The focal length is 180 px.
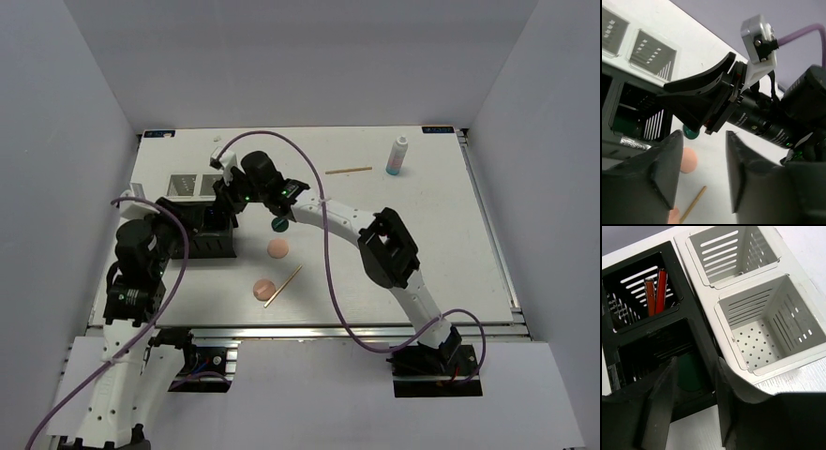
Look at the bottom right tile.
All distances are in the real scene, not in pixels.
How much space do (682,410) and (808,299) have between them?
0.150 m

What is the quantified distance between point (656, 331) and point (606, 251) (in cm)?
36.4

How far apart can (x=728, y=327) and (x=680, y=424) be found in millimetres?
182

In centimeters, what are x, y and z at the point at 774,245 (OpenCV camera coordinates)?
(6.3, -9.7, 19.6)

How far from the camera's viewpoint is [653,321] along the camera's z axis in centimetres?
18.1

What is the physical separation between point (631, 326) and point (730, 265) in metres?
0.179

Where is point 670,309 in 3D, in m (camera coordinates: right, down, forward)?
(-0.045, -0.029, 0.183)

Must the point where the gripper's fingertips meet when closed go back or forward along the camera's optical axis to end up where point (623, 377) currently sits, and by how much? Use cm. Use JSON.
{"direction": "forward", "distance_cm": 1.9}

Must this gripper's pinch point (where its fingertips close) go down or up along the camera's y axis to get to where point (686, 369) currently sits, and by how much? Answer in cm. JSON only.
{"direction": "down", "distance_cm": 2.6}

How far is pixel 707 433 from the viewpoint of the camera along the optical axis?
262 mm

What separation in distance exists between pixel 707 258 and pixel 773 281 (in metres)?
0.107

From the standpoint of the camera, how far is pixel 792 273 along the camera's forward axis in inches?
7.22

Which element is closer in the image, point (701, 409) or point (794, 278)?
point (701, 409)

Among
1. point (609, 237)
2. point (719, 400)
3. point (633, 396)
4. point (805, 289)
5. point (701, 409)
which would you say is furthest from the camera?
point (609, 237)

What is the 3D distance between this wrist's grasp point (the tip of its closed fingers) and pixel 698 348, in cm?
2.2

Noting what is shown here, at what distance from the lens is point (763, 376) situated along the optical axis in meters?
0.155

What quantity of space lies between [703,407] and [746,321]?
5.99 inches

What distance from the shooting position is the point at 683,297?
7.32 inches

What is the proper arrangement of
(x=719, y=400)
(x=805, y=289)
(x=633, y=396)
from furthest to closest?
(x=805, y=289) > (x=719, y=400) > (x=633, y=396)

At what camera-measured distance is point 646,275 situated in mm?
227

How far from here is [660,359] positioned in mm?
245

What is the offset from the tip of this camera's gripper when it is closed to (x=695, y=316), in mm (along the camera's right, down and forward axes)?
(-3, -40, 30)

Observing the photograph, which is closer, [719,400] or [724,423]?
[724,423]

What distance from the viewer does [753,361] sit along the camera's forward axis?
0.264 m

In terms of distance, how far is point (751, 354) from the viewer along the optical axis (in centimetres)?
26.8

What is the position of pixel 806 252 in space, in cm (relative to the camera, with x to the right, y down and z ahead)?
(16.7, -15.4, 34.0)

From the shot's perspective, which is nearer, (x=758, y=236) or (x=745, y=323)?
(x=758, y=236)
